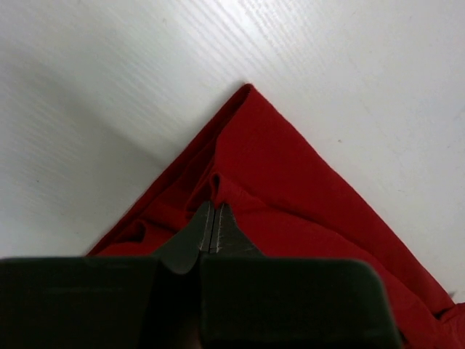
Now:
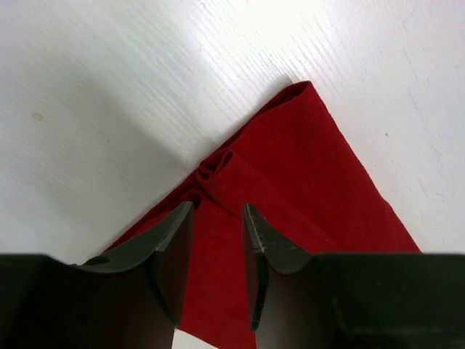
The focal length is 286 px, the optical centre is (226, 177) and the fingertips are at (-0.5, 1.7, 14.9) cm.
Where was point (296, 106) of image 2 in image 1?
[251, 112]
